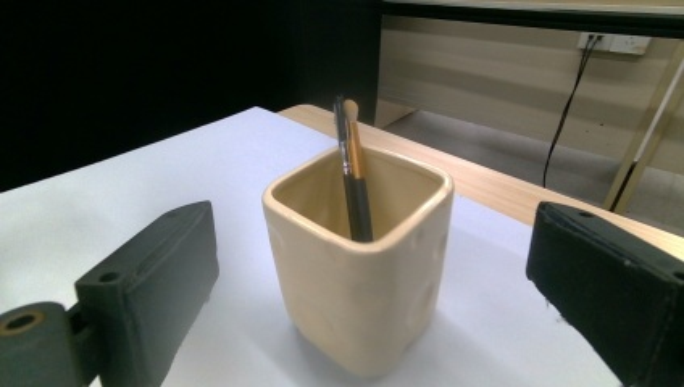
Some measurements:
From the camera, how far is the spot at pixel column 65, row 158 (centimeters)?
roughly 64.7 centimeters
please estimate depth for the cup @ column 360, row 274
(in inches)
roughly 6.0 inches
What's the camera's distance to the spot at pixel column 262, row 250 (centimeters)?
roughly 30.7 centimeters
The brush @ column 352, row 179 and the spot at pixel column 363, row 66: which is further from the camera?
the spot at pixel column 363, row 66
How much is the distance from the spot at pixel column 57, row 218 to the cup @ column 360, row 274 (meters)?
roughly 0.368 meters
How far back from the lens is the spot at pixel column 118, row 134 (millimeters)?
roughly 703 millimeters
